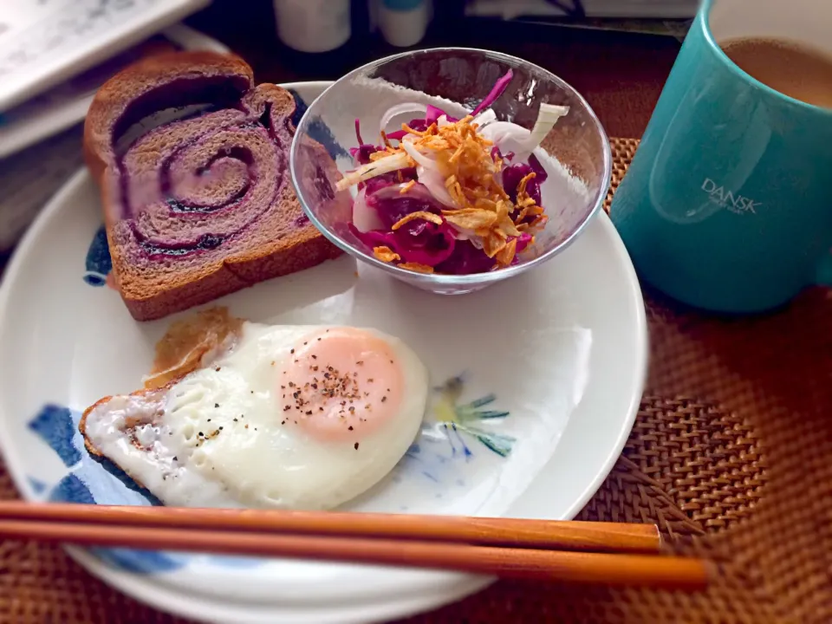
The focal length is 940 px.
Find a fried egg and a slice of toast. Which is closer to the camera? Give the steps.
Fried egg: at (270, 420), depth ≈ 32.1 cm
Slice of toast: at (196, 181), depth ≈ 37.1 cm
Compare the depths: 32.1 < 37.1
Closer: fried egg
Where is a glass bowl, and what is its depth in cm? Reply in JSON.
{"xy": [453, 97], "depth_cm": 38.8}
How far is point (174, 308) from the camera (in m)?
0.35
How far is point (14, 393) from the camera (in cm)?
31.5
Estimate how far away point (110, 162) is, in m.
0.36
